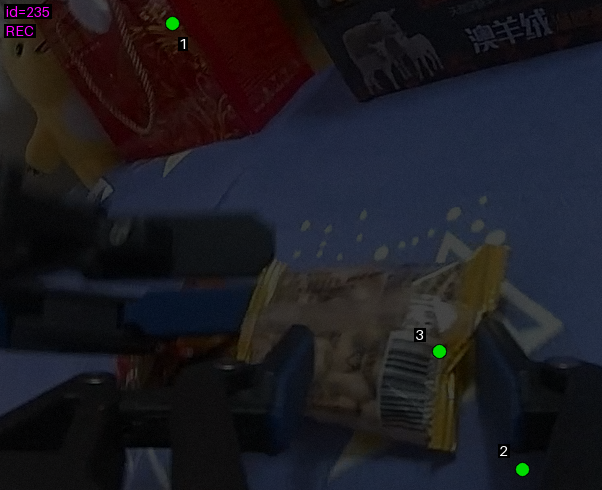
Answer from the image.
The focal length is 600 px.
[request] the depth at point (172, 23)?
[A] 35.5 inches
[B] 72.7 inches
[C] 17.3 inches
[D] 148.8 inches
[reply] [C]
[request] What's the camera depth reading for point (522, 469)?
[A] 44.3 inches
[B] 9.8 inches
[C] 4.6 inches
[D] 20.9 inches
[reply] [C]
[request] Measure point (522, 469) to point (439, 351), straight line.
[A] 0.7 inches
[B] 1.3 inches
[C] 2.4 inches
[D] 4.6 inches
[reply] [B]
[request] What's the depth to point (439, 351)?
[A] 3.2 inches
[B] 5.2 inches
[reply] [B]
